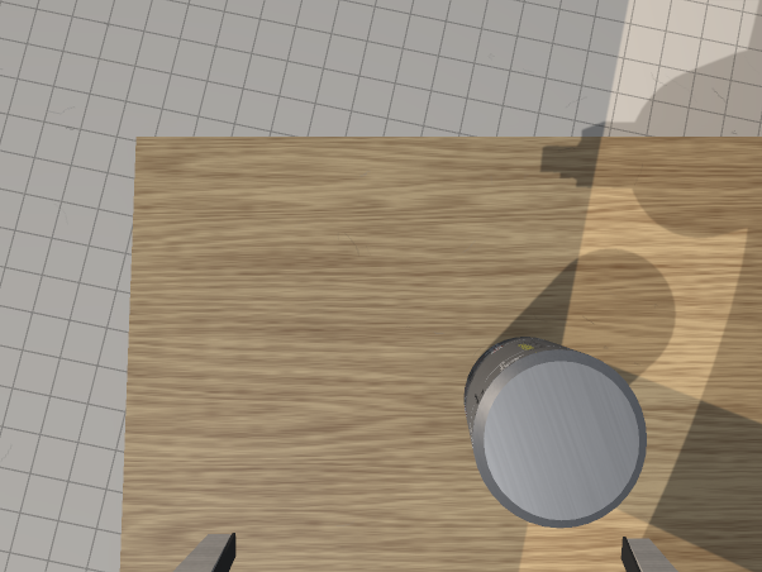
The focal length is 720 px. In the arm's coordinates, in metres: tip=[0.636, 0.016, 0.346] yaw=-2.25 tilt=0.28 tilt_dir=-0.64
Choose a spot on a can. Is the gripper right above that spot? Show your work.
Can: pixel (553, 432)
Where the gripper would land: (439, 382)
Error right in the image: about 0.044 m
Error up in the image: about -0.005 m
Image right, in the arm's axes = (cos(yaw), sin(yaw)) = (cos(-2.25), sin(-2.25)) = (-0.628, -0.778)
Image up, in the arm's axes = (-sin(yaw), cos(yaw)) = (0.778, -0.628)
Move = error right * image right + error up * image up = 0.044 * (-0.628, -0.778) + (-0.005) * (0.778, -0.628) = (-0.032, -0.031) m
New position = tip + move = (0.636, 0.016) + (-0.032, -0.031) = (0.604, -0.015) m
Distance to move = sqrt((-0.032)^2 + (-0.031)^2) = 0.045 m
Lined up (within 0.02 m)? 0.045 >= 0.02, so no
